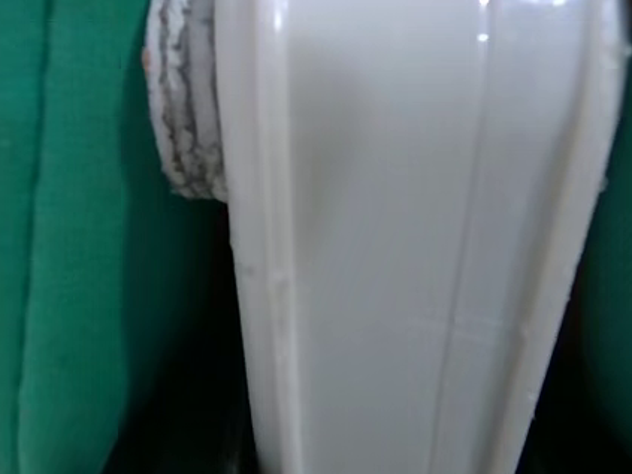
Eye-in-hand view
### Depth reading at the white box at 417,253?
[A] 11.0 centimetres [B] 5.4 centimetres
[B]

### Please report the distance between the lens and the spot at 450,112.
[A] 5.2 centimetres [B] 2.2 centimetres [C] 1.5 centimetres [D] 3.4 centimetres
[A]

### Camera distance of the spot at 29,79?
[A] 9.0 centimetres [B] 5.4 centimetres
[B]

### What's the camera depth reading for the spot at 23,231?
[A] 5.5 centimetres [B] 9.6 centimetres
[A]

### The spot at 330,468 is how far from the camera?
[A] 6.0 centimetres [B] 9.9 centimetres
[A]

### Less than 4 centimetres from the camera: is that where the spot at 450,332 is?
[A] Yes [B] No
[B]

